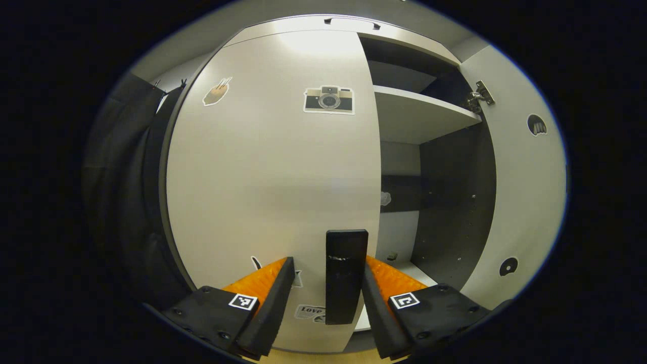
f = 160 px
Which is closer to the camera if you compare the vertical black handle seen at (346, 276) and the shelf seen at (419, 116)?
vertical black handle
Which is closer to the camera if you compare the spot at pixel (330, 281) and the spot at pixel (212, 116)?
spot at pixel (330, 281)
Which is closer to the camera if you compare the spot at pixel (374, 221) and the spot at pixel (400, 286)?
spot at pixel (400, 286)
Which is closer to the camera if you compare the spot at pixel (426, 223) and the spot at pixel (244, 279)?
spot at pixel (244, 279)
